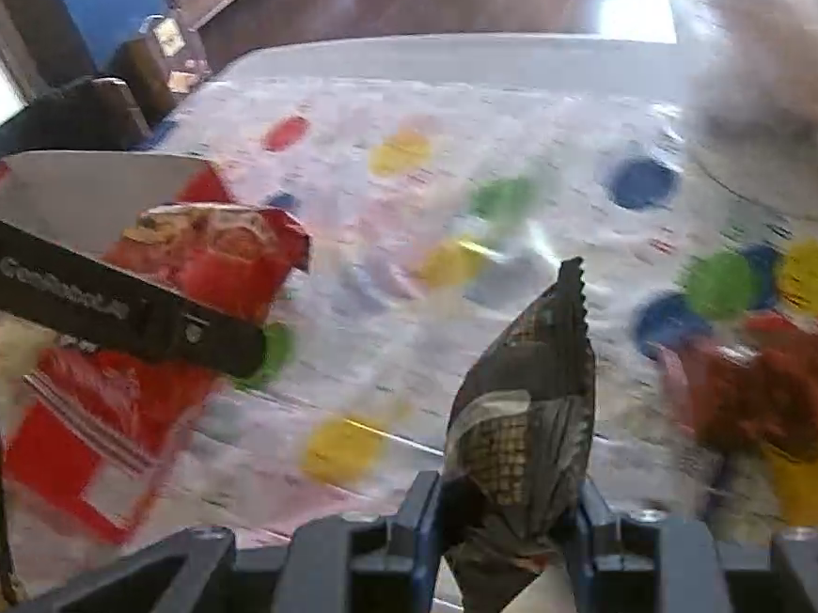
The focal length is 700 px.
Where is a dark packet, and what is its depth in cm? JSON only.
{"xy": [520, 428], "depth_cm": 11.2}
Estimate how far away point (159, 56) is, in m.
2.083
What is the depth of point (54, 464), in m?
0.295
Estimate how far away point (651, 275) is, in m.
0.402
